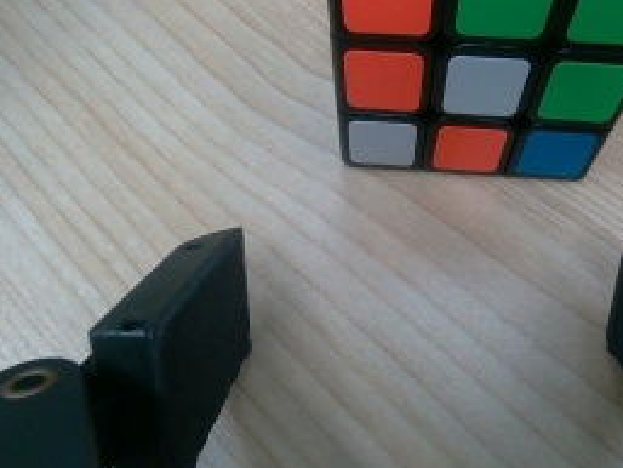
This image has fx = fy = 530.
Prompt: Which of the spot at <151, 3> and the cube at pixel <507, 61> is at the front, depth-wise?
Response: The cube at pixel <507, 61>.

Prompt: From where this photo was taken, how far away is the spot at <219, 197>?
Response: 123 millimeters.

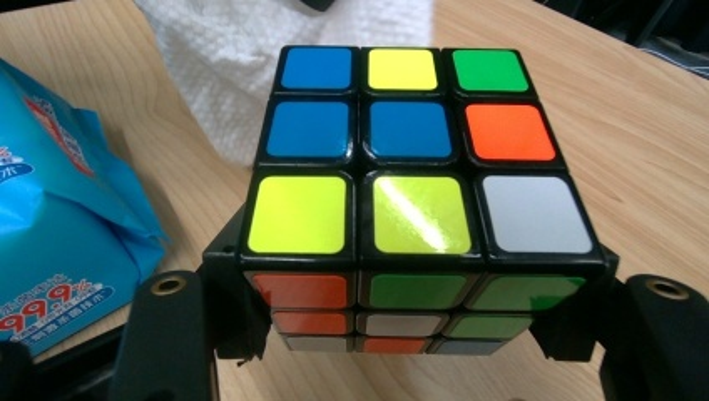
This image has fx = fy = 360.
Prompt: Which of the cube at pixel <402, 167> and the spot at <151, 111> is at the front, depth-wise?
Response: The cube at pixel <402, 167>.

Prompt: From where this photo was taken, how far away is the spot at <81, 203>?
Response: 116 millimeters.

